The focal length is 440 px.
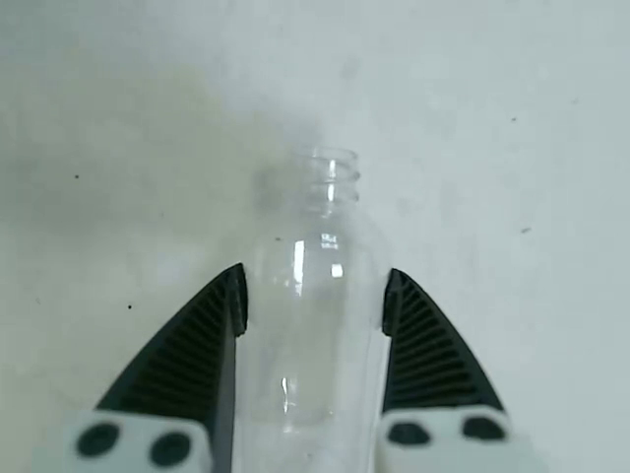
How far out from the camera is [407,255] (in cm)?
16.0

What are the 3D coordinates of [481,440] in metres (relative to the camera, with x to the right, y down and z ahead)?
(0.026, 0.034, 0.075)

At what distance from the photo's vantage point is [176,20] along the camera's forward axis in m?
0.13

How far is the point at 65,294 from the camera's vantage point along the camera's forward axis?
0.503 feet

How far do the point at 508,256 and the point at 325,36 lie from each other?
10.0cm

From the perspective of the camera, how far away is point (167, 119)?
135 mm

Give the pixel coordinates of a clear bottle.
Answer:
(313, 326)

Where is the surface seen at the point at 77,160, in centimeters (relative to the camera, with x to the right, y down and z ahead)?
(-7.6, -2.4, 13.7)

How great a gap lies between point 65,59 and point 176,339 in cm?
8.8

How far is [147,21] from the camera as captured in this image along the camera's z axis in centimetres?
12.5

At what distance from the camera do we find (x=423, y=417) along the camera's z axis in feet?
0.26

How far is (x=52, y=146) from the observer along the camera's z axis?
0.14 metres

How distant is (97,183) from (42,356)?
71mm

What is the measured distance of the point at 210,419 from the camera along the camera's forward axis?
0.08 metres

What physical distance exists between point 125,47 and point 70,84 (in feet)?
0.07
